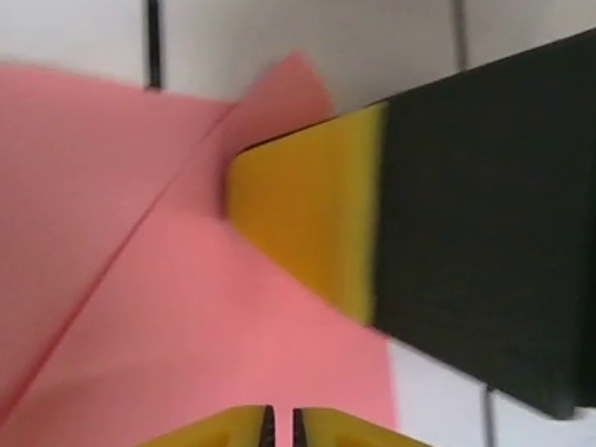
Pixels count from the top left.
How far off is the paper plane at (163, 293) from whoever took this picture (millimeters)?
Looks like 123 millimetres.

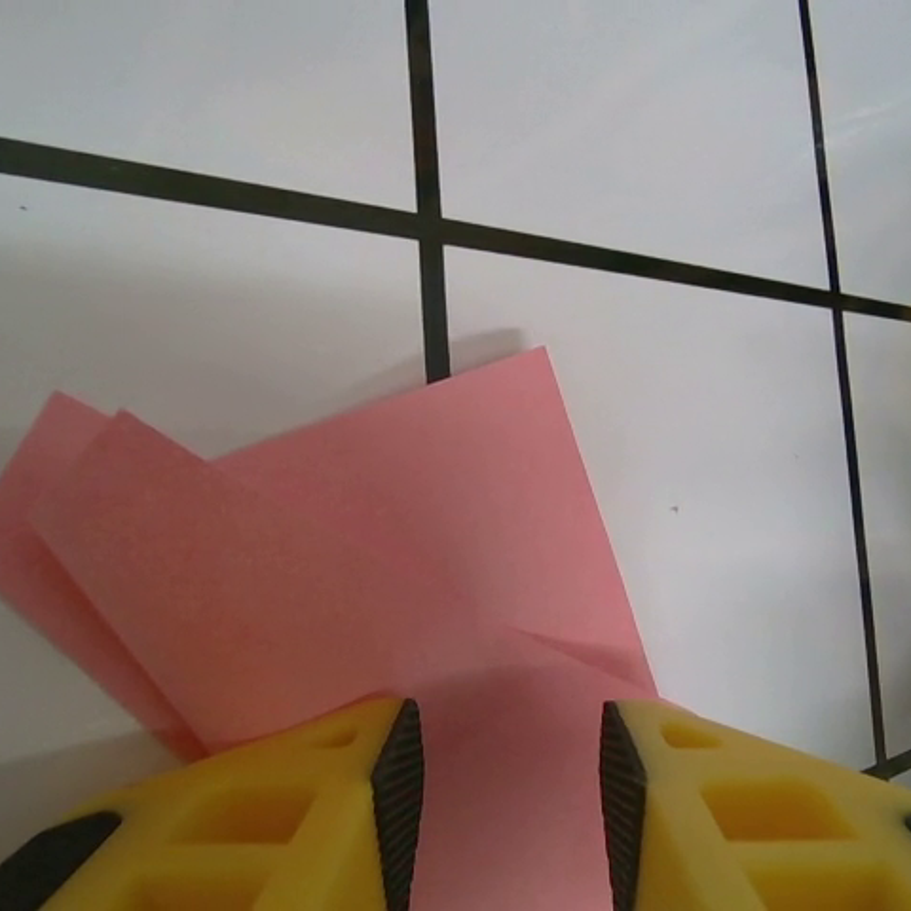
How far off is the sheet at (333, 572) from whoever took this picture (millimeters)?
Looks like 91 millimetres.

